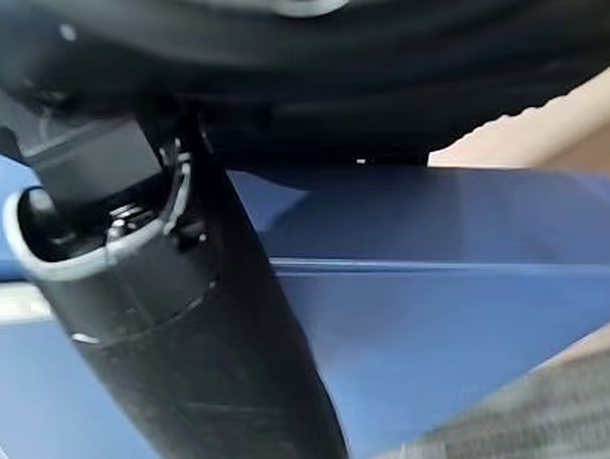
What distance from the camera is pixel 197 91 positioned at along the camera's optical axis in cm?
7.9

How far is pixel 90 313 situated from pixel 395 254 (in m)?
0.08

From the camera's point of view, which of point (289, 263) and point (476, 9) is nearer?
point (476, 9)

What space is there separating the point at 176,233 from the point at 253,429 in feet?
0.16

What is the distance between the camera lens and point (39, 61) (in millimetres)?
69

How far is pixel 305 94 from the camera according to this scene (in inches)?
3.26

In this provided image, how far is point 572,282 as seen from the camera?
135mm

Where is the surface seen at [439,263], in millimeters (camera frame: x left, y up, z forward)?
(-36, -9, 124)

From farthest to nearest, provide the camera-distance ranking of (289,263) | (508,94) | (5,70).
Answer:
(289,263), (508,94), (5,70)

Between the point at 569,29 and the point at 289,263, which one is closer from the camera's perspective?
the point at 569,29

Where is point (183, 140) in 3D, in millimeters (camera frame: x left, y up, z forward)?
(22, 16, 80)

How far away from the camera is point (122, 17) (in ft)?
0.21

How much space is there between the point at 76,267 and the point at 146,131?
2.6cm

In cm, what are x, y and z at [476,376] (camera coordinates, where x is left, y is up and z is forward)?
(-5.7, -4.9, 15.0)

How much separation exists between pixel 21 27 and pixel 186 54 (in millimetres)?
24

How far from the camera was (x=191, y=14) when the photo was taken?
6.6cm

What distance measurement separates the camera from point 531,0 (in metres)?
0.07

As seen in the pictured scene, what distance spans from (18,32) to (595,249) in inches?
5.88

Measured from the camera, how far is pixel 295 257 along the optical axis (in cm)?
11.6

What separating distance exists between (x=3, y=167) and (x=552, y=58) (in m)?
0.12

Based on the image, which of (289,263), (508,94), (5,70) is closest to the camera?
(5,70)

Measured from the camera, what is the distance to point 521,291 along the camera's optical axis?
0.437 feet
